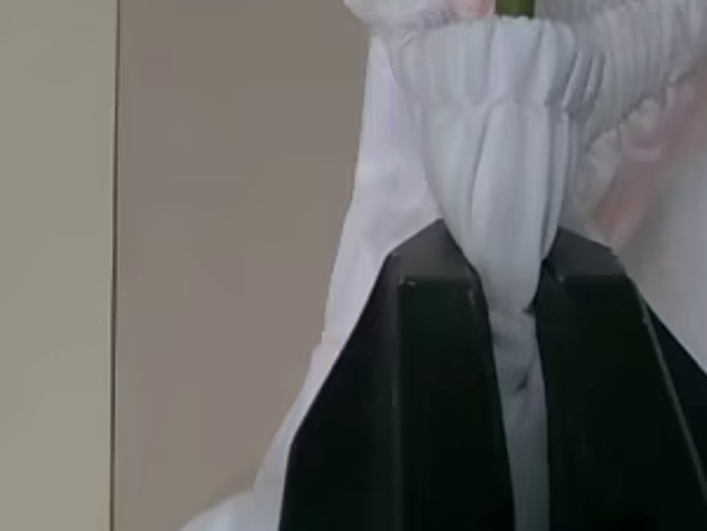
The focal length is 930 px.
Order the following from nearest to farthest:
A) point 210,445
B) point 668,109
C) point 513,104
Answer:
point 513,104 < point 668,109 < point 210,445

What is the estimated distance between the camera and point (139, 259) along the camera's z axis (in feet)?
1.071

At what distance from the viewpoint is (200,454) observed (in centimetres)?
28.5

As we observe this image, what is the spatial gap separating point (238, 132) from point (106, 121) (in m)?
0.064

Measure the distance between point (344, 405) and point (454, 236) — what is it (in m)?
0.019

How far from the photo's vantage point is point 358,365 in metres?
0.071

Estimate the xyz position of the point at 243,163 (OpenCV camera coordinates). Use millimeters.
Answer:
(-38, -36, 324)

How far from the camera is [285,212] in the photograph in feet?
1.009

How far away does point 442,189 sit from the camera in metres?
0.081

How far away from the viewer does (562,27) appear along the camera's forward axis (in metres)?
0.083

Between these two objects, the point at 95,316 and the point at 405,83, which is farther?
the point at 95,316

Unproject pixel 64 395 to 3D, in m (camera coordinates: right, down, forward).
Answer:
(-0.097, 0.044, 0.318)

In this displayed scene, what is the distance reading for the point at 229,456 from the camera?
0.281 meters

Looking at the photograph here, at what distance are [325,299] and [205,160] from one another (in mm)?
79

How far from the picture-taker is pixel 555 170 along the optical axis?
80 mm

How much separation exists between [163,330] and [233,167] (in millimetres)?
61

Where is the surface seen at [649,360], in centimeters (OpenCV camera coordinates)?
(2.2, 0.7, 6.8)

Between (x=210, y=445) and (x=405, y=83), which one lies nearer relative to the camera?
(x=405, y=83)

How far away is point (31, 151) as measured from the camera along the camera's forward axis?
373 mm

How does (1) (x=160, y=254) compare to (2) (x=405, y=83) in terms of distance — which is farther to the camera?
(1) (x=160, y=254)

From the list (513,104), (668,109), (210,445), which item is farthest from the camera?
(210,445)

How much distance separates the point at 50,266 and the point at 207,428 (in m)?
0.101

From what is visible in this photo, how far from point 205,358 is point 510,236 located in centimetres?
23.1
